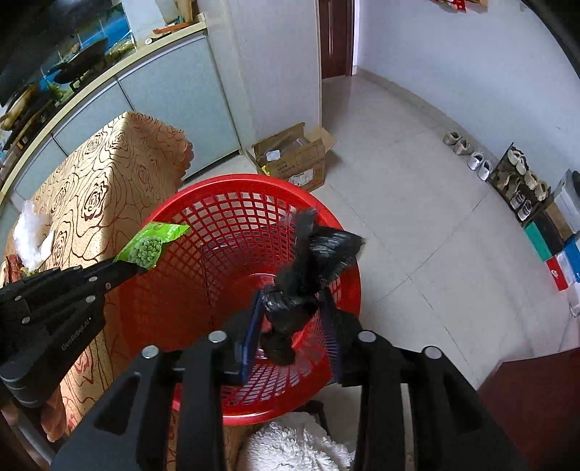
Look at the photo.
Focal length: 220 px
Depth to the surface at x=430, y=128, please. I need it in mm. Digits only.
1197
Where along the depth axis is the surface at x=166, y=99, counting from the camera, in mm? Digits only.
670
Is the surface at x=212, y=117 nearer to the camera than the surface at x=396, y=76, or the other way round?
surface at x=212, y=117
